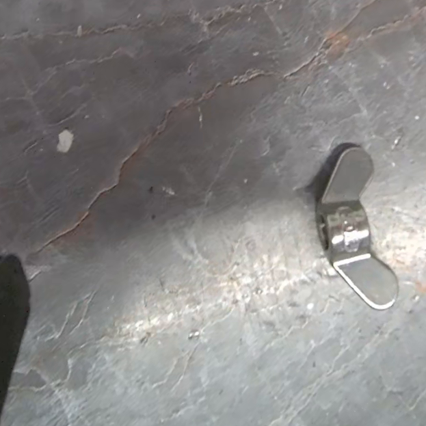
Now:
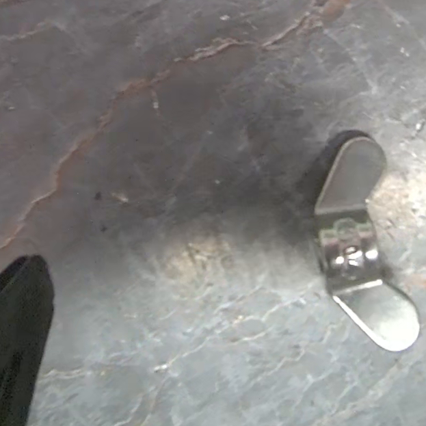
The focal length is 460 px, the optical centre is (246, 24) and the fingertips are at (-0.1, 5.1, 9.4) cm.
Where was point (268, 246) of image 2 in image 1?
[282, 233]
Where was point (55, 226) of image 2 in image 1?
[114, 214]
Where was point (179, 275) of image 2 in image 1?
[212, 256]
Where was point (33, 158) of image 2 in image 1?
[101, 158]
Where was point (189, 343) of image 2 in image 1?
[218, 313]
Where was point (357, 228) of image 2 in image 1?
[353, 214]
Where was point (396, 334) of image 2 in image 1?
[380, 297]
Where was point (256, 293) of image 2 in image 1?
[272, 271]
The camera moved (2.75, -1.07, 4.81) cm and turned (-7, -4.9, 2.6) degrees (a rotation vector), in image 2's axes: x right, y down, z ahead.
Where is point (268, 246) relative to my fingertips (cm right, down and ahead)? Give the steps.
Match in image 1: (282, 233)
Lens distortion: small
Corrected for the turn = (282, 233) rotated by (7, 4.9, -2.6) degrees = (327, 168)
Parallax in y = 168 - 246 = -78 px
Pixels from centre = 168 - 24 = 144 px
Depth = (focal length * move down - pixels from centre * move ahead) / parallax = (460 * (-1.07) - 144 * 4.81) / (-78) = (-492.2 - 692.64) / (-78) = -1184.84 / (-78) = 15.2 cm
Right of the camera ≈ 0.7 cm
Down from the camera ≈ 6.8 cm
Offset = (right, down, depth) - fingertips = (0.7, 6.8, 15.2) - (-0.1, 5.1, 9.4) = (0.8, 1.7, 5.8) cm
If I closed now, would that point be between the fingertips? no
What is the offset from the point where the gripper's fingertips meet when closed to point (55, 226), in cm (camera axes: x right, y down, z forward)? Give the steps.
Match in image 1: (114, 214)
Lens distortion: small
Corrected for the turn = (114, 214) rotated by (7, 4.9, -2.6) degrees = (167, 153)
Parallax in x = 167 - 55 = 112 px
Pixels from centre = 167 - 246 = -79 px
Depth = (focal length * move right - pixels from centre * move ahead) / parallax = (460 * 2.75 - (-79) * 4.81) / 112 = (1265 - (-379.99)) / 112 = 1644.99 / 112 = 14.7 cm
Right of the camera ≈ -6.1 cm
Down from the camera ≈ 6.0 cm
Offset = (right, down, depth) - fingertips = (-6.1, 6.0, 14.7) - (-0.1, 5.1, 9.4) = (-6.0, 0.9, 5.3) cm
If I closed now, would that point be between the fingertips? no
